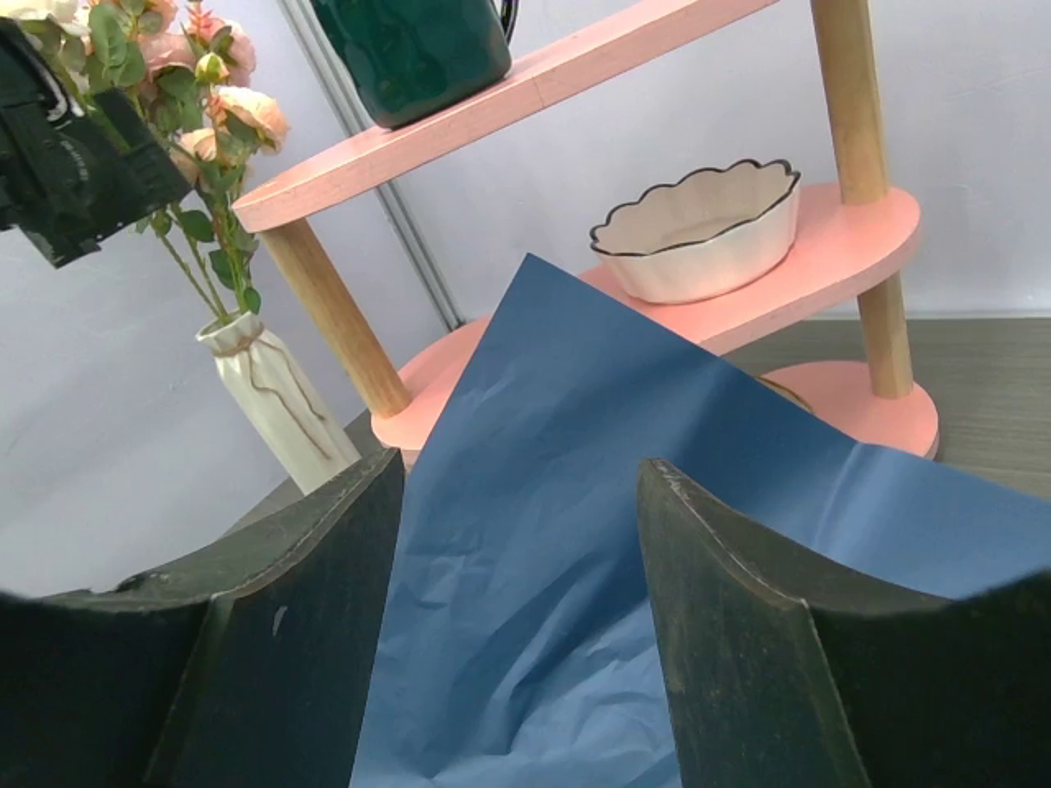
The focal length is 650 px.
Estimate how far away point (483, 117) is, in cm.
29.8
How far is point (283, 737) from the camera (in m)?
0.080
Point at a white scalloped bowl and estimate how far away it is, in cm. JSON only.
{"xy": [692, 253], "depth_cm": 37.9}
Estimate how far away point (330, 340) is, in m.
0.417
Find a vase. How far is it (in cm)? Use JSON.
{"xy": [260, 373], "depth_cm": 68.6}
